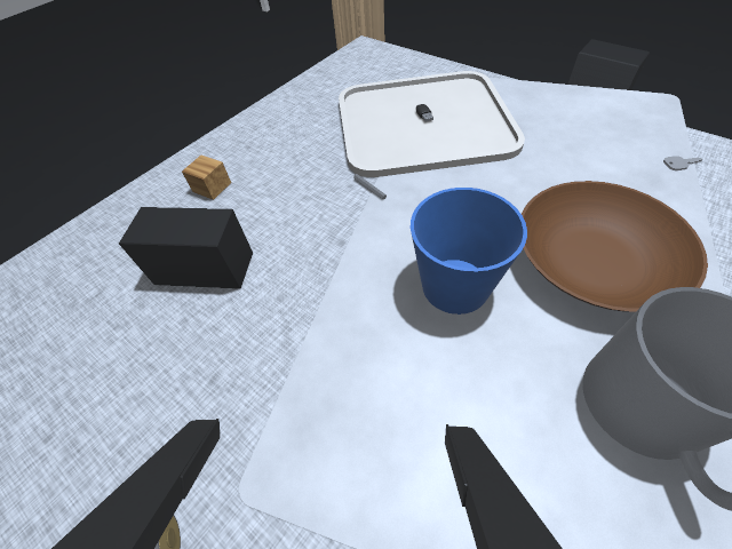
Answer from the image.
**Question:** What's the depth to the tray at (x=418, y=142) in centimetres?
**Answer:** approx. 51.1 cm

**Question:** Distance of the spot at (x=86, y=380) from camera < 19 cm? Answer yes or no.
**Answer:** no

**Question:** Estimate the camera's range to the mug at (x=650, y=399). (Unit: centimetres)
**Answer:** approx. 24.1 cm

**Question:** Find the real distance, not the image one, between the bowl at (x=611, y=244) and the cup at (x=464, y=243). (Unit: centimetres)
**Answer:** approx. 14.9 cm

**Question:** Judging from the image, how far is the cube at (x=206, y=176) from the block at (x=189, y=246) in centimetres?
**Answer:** approx. 14.1 cm

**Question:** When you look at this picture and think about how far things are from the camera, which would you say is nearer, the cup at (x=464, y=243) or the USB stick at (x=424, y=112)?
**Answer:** the cup

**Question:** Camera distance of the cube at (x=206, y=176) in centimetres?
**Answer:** approx. 45.3 cm

